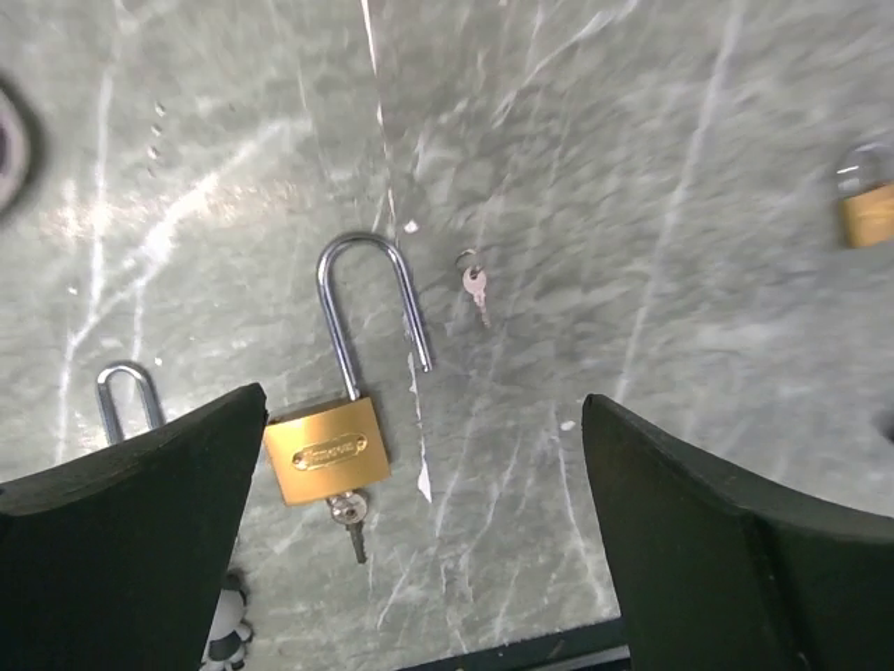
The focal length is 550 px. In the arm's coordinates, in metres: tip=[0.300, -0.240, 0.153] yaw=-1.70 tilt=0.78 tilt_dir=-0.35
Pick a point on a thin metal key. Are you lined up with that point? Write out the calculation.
Thin metal key: pixel (349, 506)
Spot straight below the gripper: (379, 337)
Gap right in the image ≈ -0.016 m
Gap up in the image ≈ -0.092 m
Image right, in the arm's axes = (cos(yaw), sin(yaw)) = (cos(-1.70), sin(-1.70)) = (-0.129, -0.992)
Image up, in the arm's axes = (-sin(yaw), cos(yaw)) = (0.992, -0.129)
Move = gap right × image right + gap up × image up = -0.016 × (-0.129, -0.992) + (-0.092) × (0.992, -0.129) = (-0.089, 0.028) m
Goal = tip + move = (0.300, -0.240) + (-0.089, 0.028) = (0.211, -0.212) m
Distance to move = √((-0.089)² + 0.028²) = 0.093 m
Lined up (within 0.02 m)? 0.093 ≥ 0.02, so no
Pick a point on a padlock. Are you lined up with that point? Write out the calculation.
Padlock: pixel (863, 174)
Spot straight below the gripper: (379, 337)
Gap right in the image ≈ 0.288 m
Gap up in the image ≈ 0.096 m
Image right, in the arm's axes = (cos(yaw), sin(yaw)) = (cos(-1.70), sin(-1.70)) = (-0.129, -0.992)
Image up, in the arm's axes = (-sin(yaw), cos(yaw)) = (0.992, -0.129)
Move = gap right × image right + gap up × image up = 0.288 × (-0.129, -0.992) + 0.096 × (0.992, -0.129) = (0.058, -0.298) m
Goal = tip + move = (0.300, -0.240) + (0.058, -0.298) = (0.358, -0.538) m
Distance to move = √(0.058² + (-0.298)²) = 0.304 m
Lined up (within 0.02 m)? 0.304 ≥ 0.02, so no
